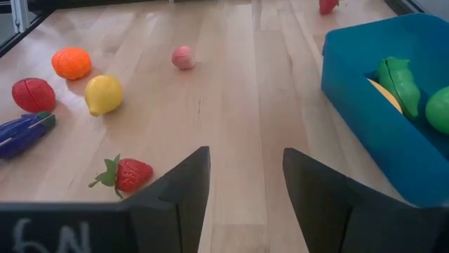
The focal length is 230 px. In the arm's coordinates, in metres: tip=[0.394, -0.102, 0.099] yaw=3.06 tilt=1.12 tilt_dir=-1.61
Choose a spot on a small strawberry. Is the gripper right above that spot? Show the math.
Small strawberry: at (128, 173)
Spot straight below the gripper: (247, 238)
Gap right in the image ≈ -0.106 m
Gap up in the image ≈ 0.050 m
Image right, in the arm's axes = (cos(yaw), sin(yaw)) = (cos(3.06), sin(3.06)) = (-0.997, 0.082)
Image up, in the arm's axes = (-sin(yaw), cos(yaw)) = (-0.082, -0.997)
Move = gap right * image right + gap up * image up = -0.106 * (-0.997, 0.082) + 0.050 * (-0.082, -0.997) = (0.102, -0.059) m
Target = tip + move = (0.394, -0.102) + (0.102, -0.059) = (0.496, -0.161) m
Distance to move = sqrt(0.102^2 + (-0.059)^2) = 0.118 m
Lined up (within 0.02 m)? 0.118 >= 0.02, so no
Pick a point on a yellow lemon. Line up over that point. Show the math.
Yellow lemon: at (103, 91)
Spot straight below the gripper: (247, 238)
Gap right in the image ≈ -0.164 m
Gap up in the image ≈ 0.156 m
Image right, in the arm's axes = (cos(yaw), sin(yaw)) = (cos(3.06), sin(3.06)) = (-0.997, 0.082)
Image up, in the arm's axes = (-sin(yaw), cos(yaw)) = (-0.082, -0.997)
Move = gap right * image right + gap up * image up = -0.164 * (-0.997, 0.082) + 0.156 * (-0.082, -0.997) = (0.151, -0.169) m
Target = tip + move = (0.394, -0.102) + (0.151, -0.169) = (0.545, -0.271) m
Distance to move = sqrt(0.151^2 + (-0.169)^2) = 0.227 m
Lined up before moving (within 0.02 m)? 0.227 >= 0.02, so no
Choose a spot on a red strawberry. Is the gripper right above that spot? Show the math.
Red strawberry: at (325, 10)
Spot straight below the gripper: (247, 238)
Gap right in the image ≈ 0.162 m
Gap up in the image ≈ 0.364 m
Image right, in the arm's axes = (cos(yaw), sin(yaw)) = (cos(3.06), sin(3.06)) = (-0.997, 0.082)
Image up, in the arm's axes = (-sin(yaw), cos(yaw)) = (-0.082, -0.997)
Move = gap right * image right + gap up * image up = 0.162 * (-0.997, 0.082) + 0.364 * (-0.082, -0.997) = (-0.191, -0.350) m
Target = tip + move = (0.394, -0.102) + (-0.191, -0.350) = (0.203, -0.452) m
Distance to move = sqrt((-0.191)^2 + (-0.350)^2) = 0.399 m
Lined up (within 0.02 m)? 0.399 >= 0.02, so no
